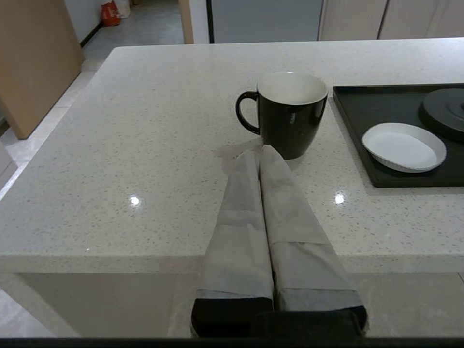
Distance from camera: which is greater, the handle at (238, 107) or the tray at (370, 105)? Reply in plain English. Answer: Between the handle at (238, 107) and the tray at (370, 105), the one lying at greater depth is the tray.
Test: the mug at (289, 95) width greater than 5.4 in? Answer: no
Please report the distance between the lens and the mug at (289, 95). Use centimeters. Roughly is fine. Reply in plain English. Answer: Seen from the camera, the mug at (289, 95) lies at a depth of 45 cm.
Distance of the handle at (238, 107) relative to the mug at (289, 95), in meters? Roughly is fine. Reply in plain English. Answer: As the crow flies, the mug at (289, 95) to the handle at (238, 107) is 0.08 m.
